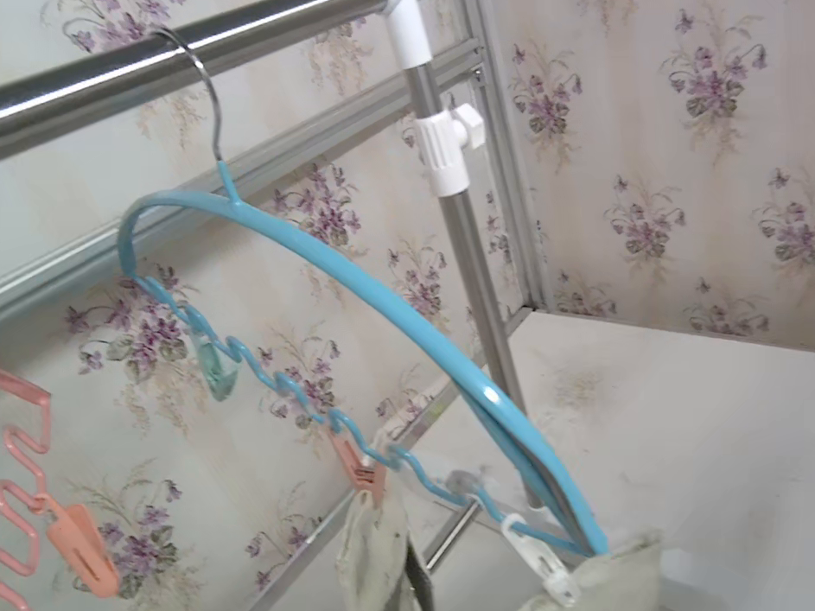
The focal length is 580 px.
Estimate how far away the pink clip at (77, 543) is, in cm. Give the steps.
Real size ~ 6.5 cm
Edge pixels: (57, 501), (102, 597)
Size in pixels = sqrt((102 - 57)**2 + (597 - 501)**2) = 106 px
Depth = focal length * real size / size in pixels = 580 * 6.5 / 106 = 35.6 cm
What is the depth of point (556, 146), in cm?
87.5
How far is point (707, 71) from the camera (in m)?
0.703
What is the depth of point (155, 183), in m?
0.551
